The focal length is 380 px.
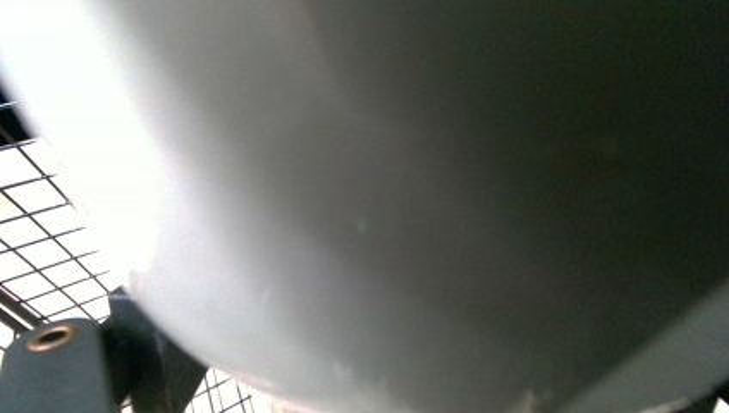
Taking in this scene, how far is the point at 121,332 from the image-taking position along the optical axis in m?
0.07

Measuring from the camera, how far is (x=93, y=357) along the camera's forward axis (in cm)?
6.0

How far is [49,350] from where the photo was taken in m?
0.06

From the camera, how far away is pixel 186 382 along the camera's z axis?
0.246 feet

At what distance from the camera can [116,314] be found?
0.225 ft

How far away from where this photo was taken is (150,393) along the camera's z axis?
71 mm

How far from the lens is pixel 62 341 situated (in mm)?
63
